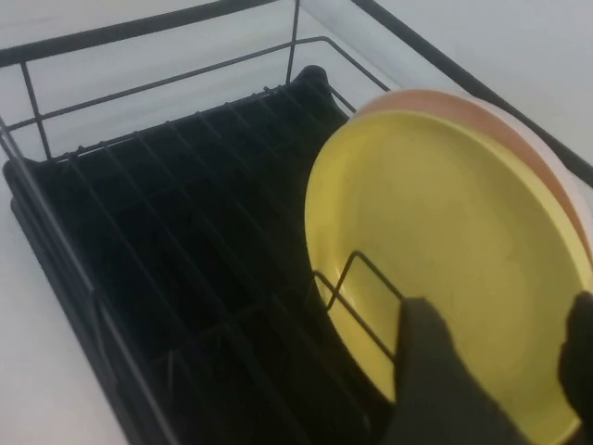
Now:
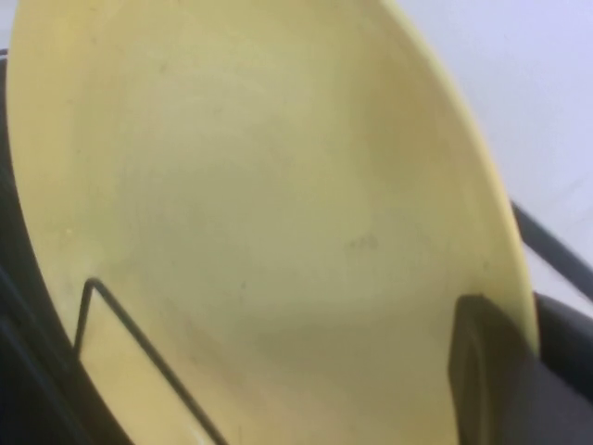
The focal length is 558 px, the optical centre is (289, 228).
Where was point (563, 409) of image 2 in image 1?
on the gripper
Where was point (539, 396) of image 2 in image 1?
on the gripper
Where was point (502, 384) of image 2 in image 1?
on the gripper
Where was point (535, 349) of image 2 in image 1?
on the gripper
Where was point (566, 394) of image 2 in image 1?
on the gripper
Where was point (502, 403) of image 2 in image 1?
on the gripper
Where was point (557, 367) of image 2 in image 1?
on the gripper
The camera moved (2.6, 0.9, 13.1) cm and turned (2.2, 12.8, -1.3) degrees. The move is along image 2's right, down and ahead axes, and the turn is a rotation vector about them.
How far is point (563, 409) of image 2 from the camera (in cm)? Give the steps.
Match in image 1: it moves with the camera, so can't triangulate
Depth by eye ≈ 7.2 cm
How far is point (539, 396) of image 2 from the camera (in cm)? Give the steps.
Match in image 1: it moves with the camera, so can't triangulate
Depth by eye ≈ 7.6 cm
